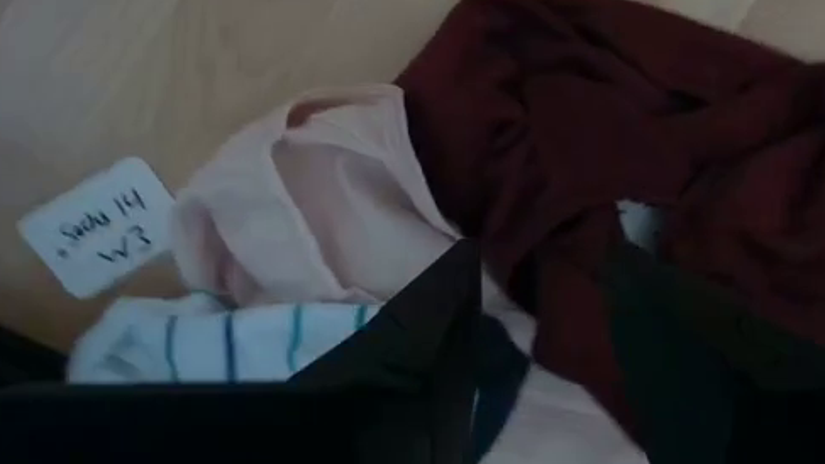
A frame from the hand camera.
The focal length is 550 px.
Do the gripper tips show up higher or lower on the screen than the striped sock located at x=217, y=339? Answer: higher
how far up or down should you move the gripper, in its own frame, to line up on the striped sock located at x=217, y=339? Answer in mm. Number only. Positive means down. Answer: +53
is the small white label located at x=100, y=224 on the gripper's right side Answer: no
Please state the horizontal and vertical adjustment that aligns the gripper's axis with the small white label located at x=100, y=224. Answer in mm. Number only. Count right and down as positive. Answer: [-156, +34]
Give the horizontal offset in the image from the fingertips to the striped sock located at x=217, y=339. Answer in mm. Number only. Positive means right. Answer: -96
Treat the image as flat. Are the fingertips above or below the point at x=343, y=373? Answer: above
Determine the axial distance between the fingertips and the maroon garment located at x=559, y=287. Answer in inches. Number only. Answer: 2.4
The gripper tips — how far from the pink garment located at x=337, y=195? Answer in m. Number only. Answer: 0.090
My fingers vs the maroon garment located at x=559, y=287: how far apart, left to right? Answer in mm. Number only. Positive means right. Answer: +12
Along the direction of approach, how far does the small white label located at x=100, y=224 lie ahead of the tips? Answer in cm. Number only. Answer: 8.5
